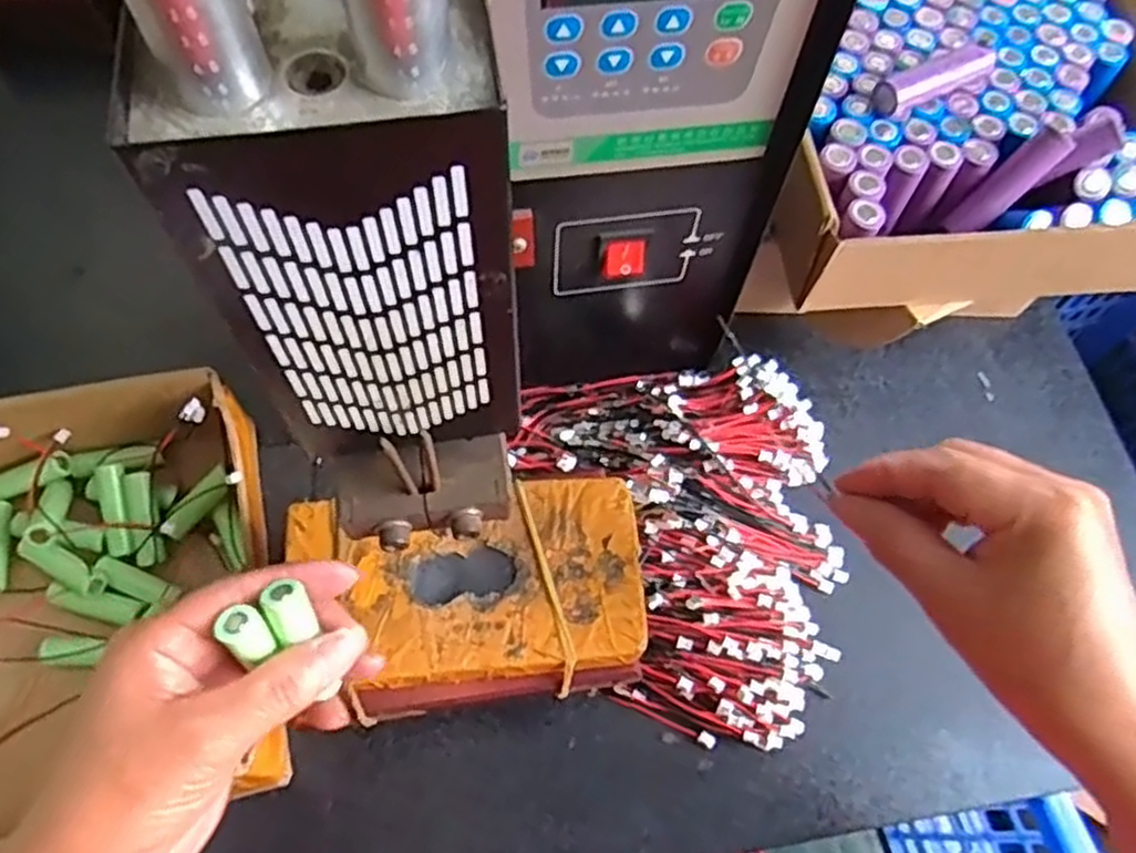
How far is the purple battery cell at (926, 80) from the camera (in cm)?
42.1
